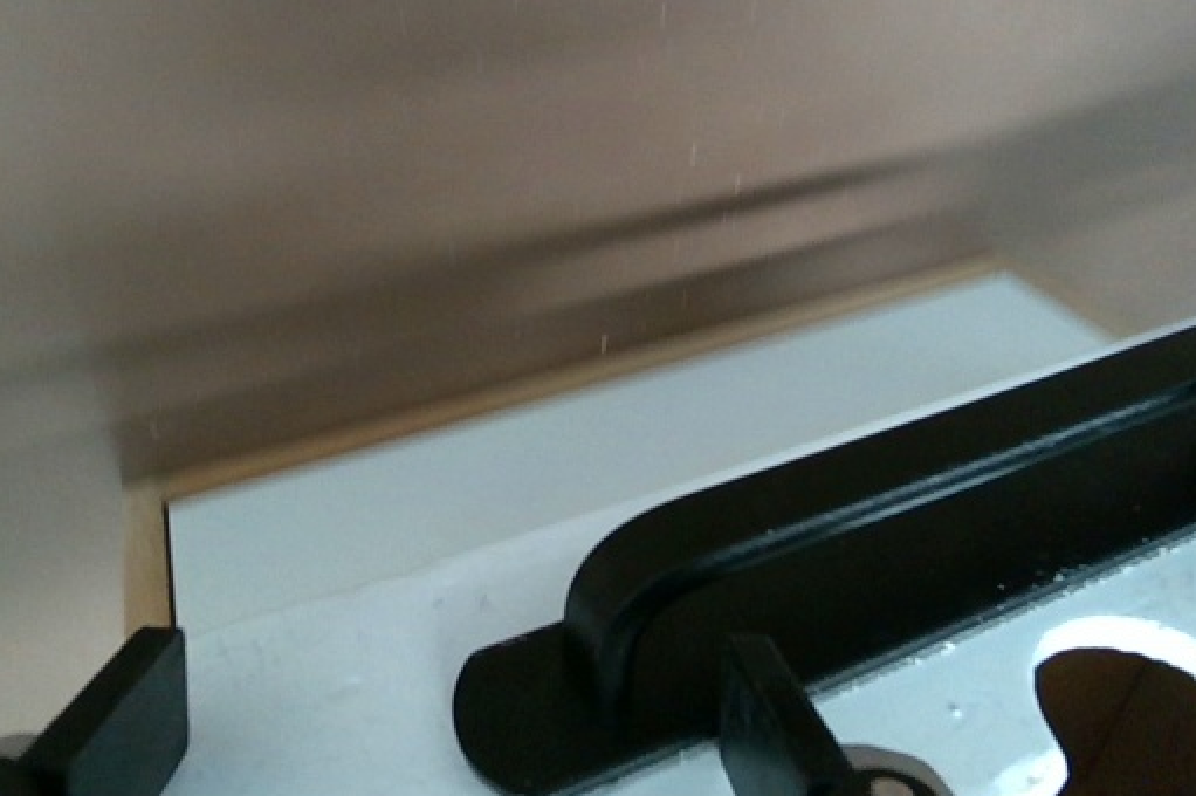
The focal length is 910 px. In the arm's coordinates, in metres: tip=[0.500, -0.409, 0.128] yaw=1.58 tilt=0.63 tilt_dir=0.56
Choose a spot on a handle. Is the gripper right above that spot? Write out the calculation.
Handle: at (878, 541)
Where the gripper would land: (312, 274)
Offset right in the image: about 0.086 m
Offset up in the image: about 0.003 m
Image right, in the arm's axes = (cos(yaw), sin(yaw)) = (cos(1.58), sin(1.58)) = (-0.009, 1.000)
Image up, in the arm's axes = (-sin(yaw), cos(yaw)) = (-1.000, -0.009)
Move = offset right * image right + offset up * image up = 0.086 * (-0.009, 1.000) + 0.003 * (-1.000, -0.009) = (-0.004, 0.086) m
Goal = tip + move = (0.500, -0.409) + (-0.004, 0.086) = (0.496, -0.323) m
Length of the move = sqrt((-0.004)^2 + 0.086^2) = 0.086 m
Lined up (within 0.02 m)? 0.086 >= 0.02, so no
